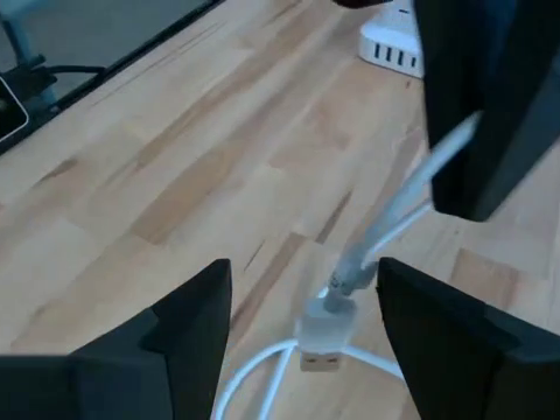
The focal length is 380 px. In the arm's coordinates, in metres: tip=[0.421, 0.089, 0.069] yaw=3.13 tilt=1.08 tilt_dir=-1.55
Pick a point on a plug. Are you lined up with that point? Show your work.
Plug: pixel (324, 328)
Going straight down, the gripper lands at: (306, 371)
Offset right in the picture ~ 0.003 m
Offset up in the picture ~ -0.014 m (measured in the arm's xy plane; from this camera angle, the point appears above the landing spot)
Picture right, in the arm's axes = (cos(yaw), sin(yaw)) = (cos(3.13), sin(3.13)) = (-1.000, 0.012)
Picture up, in the arm's axes = (-sin(yaw), cos(yaw)) = (-0.012, -1.000)
Move = offset right * picture right + offset up * picture up = 0.003 * (-1.000, 0.012) + (-0.014) * (-0.012, -1.000) = (-0.003, 0.014) m
New position = tip + move = (0.421, 0.089) + (-0.003, 0.014) = (0.418, 0.103) m
Length of the move = sqrt((-0.003)**2 + 0.014**2) = 0.014 m
Lined up (within 0.02 m)? 0.014 < 0.02, so yes
